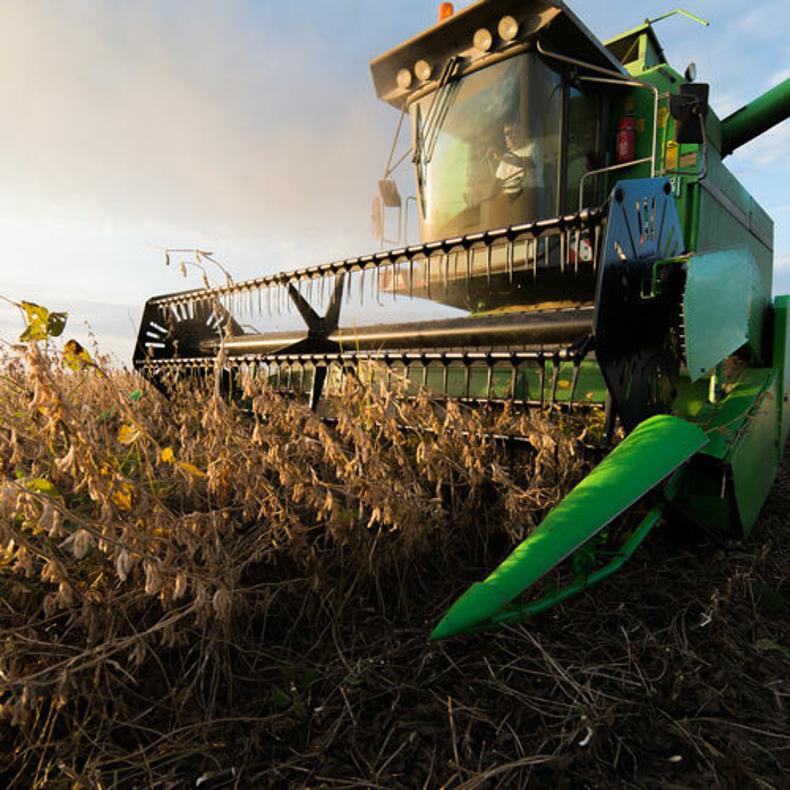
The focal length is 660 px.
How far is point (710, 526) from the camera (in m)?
3.641
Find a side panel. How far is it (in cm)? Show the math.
Pixel: (757, 455)
Endpoints: (744, 534), (773, 372)
Size in the image = √((773 − 744)² + (534 − 372)²) = 165 px
Real size ≈ 98.3 cm
Distance from the camera = focal length × real size / size in the image = 660 × 98.3 / 165 = 393.2 cm
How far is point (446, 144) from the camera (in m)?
5.757
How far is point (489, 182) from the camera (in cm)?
559.7
